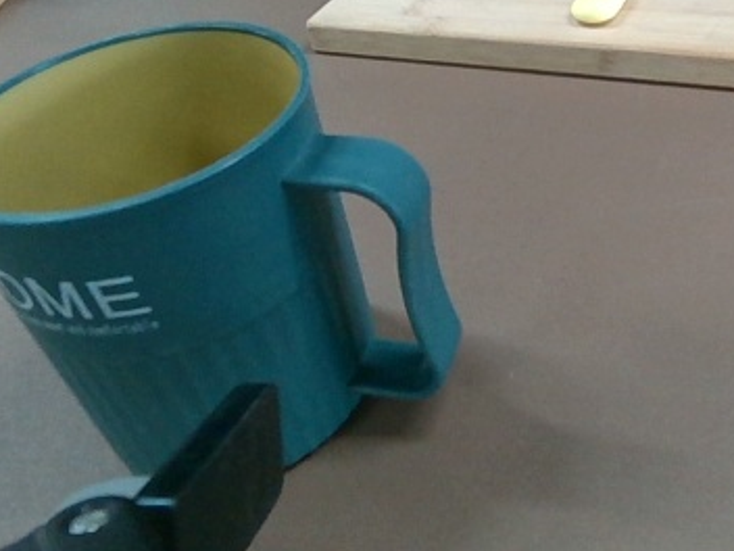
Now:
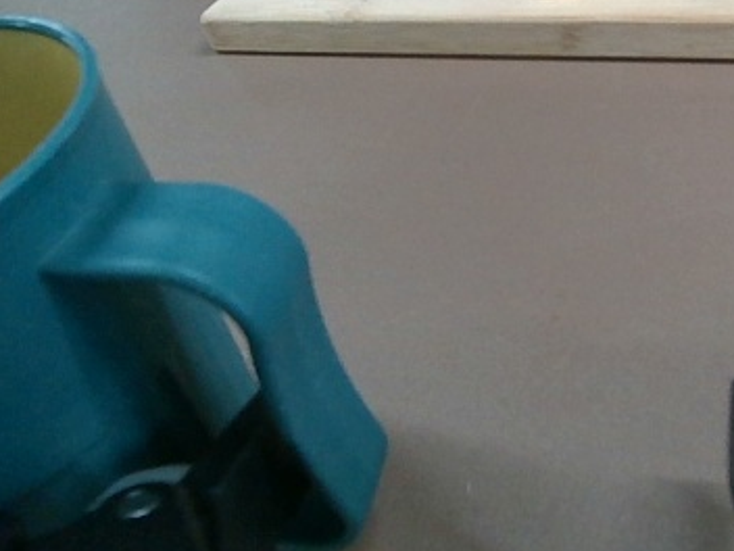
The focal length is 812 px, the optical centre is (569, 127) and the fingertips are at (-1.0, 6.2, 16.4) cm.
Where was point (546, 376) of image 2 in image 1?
[571, 309]
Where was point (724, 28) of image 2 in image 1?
[730, 62]
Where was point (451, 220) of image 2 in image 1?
[504, 195]
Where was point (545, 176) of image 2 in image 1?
[579, 168]
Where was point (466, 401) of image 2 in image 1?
[511, 320]
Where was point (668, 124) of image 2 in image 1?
[678, 135]
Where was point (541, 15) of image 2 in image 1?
[583, 42]
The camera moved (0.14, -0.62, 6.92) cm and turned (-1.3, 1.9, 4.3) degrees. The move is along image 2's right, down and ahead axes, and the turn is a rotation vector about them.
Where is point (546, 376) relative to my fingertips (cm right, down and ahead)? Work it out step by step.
Match in image 1: (571, 309)
Lens distortion: small
Corrected for the turn = (571, 309) rotated by (1.3, -1.9, -4.3) degrees = (557, 290)
Shift in y = 290 - 376 = -86 px
Pixels from centre = 290 - 127 = 163 px
Depth = (focal length × move down - pixels from centre × move ahead) / shift = (812 × (-0.62) - 163 × 6.92) / (-86) = (-503.44 - 1127.96) / (-86) = -1631.4 / (-86) = 19.0 cm
Right of the camera = (x - centre x) × depth / focal length = (546 - 569) × 19.0 / 812 = -0.5 cm
Down from the camera = (y - centre y) × depth / focal length = (376 - 127) × 19.0 / 812 = 5.8 cm
From the fingertips = (right, down, depth) - fingertips = (-0.5, 5.8, 19.0) - (-1.0, 6.2, 16.4) = (0.5, -0.4, 2.6) cm
Between the fingers? no
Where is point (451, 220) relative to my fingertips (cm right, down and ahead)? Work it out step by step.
Match in image 1: (504, 195)
Lens distortion: small
Corrected for the turn = (504, 195) rotated by (1.3, -1.9, -4.3) degrees = (482, 182)
Shift in y = 182 - 220 = -38 px
Pixels from centre = 182 - 127 = 55 px
Depth = (focal length × move down - pixels from centre × move ahead) / shift = (812 × (-0.62) - 55 × 6.92) / (-38) = (-503.44 - 380.6) / (-38) = -884.04 / (-38) = 23.3 cm
Right of the camera = (x - centre x) × depth / focal length = (451 - 569) × 23.3 / 812 = -3.4 cm
Down from the camera = (y - centre y) × depth / focal length = (220 - 127) × 23.3 / 812 = 2.7 cm
From the fingertips = (right, down, depth) - fingertips = (-3.4, 2.7, 23.3) - (-1.0, 6.2, 16.4) = (-2.4, -3.5, 6.9) cm
Between the fingers? no
